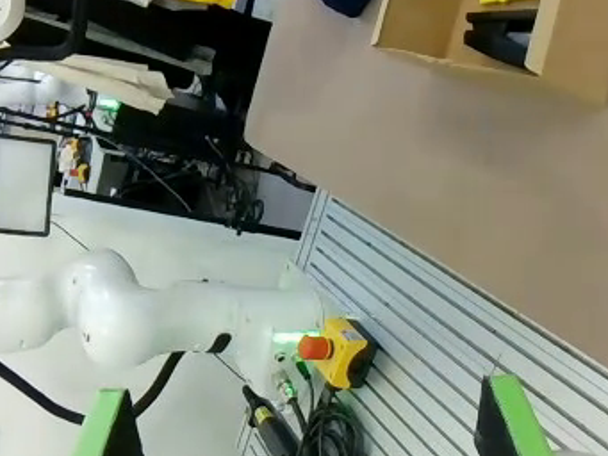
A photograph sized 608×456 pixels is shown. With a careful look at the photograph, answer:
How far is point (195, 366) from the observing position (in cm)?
140.3

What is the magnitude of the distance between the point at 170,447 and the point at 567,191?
1140 mm

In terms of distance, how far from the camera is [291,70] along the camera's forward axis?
99.4 cm

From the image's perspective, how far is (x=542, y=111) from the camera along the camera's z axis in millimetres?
543

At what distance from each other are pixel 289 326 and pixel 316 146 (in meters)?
0.29

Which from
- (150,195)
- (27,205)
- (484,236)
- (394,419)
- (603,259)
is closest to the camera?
(603,259)

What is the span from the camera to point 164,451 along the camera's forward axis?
4.513ft

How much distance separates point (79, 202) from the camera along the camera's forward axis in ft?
3.91

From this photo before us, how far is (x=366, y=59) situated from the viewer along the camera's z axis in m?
0.81

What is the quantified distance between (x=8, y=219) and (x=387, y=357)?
71.1cm

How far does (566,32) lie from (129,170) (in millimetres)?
3388

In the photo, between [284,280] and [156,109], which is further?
[156,109]

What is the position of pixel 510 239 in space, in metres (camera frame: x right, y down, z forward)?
(0.185, 0.011, 0.559)

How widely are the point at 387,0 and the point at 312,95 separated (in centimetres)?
31.1

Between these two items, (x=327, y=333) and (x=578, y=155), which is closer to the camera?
(x=578, y=155)

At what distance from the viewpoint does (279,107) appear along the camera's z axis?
40.02 inches

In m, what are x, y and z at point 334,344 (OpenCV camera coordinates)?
(0.044, 0.169, 0.924)

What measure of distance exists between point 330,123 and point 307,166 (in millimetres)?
76

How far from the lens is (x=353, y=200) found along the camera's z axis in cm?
79.4

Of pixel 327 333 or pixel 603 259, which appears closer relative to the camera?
pixel 603 259

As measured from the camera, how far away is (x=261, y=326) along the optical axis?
100.5cm

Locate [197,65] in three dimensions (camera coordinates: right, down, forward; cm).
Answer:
(-35.3, -53.8, 207.2)

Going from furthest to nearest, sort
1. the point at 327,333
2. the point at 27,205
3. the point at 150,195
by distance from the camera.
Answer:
the point at 150,195, the point at 27,205, the point at 327,333
